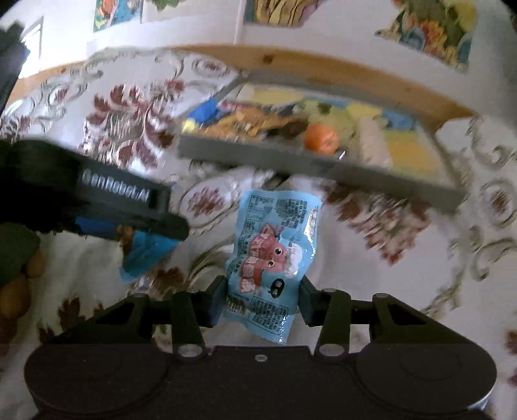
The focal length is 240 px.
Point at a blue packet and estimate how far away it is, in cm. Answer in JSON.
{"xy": [277, 223], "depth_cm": 13.5}
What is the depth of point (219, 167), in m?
0.284
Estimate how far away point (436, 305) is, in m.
0.178
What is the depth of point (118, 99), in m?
0.278
